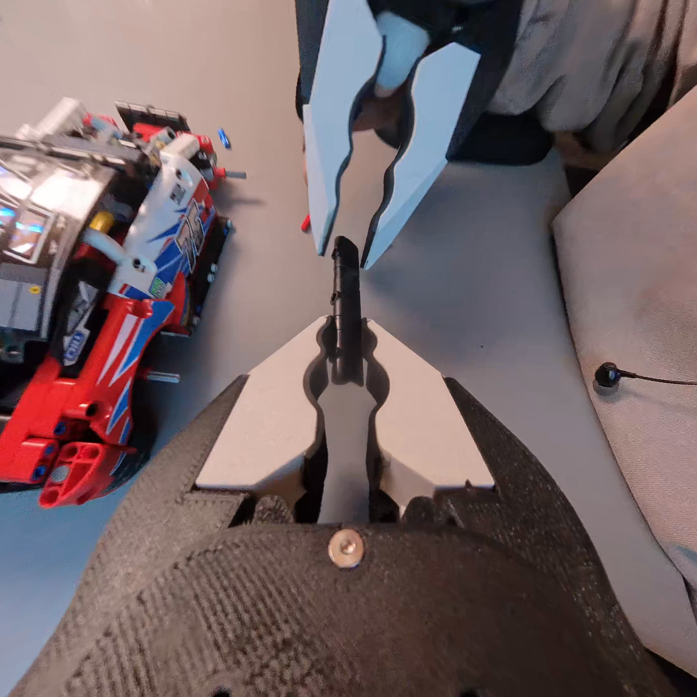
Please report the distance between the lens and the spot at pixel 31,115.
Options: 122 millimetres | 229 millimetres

229 millimetres

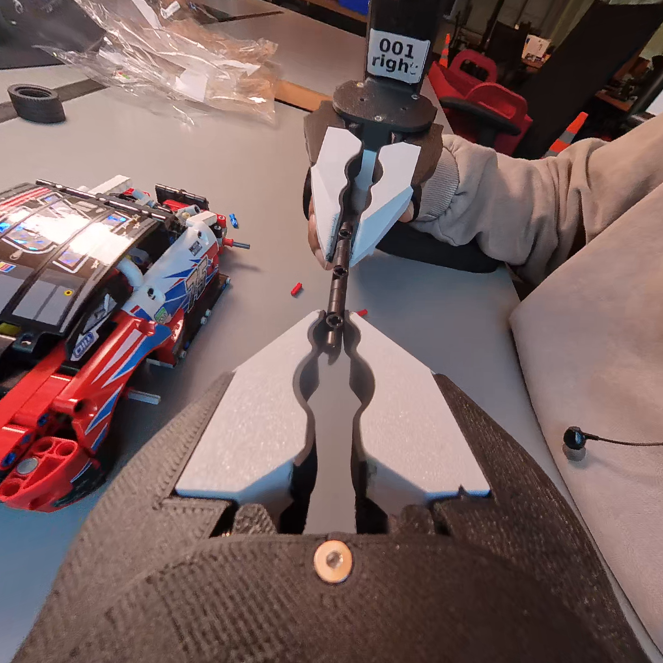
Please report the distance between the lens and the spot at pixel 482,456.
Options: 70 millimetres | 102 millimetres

70 millimetres

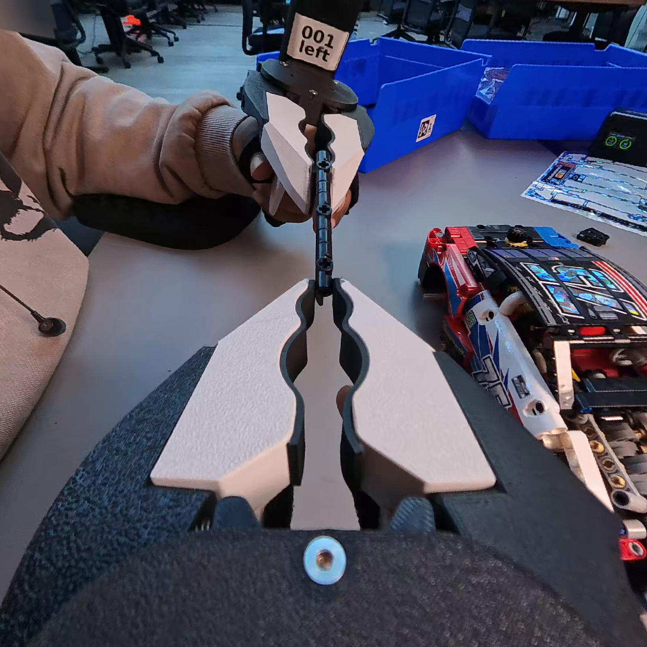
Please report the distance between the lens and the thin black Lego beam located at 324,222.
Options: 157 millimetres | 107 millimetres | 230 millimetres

157 millimetres

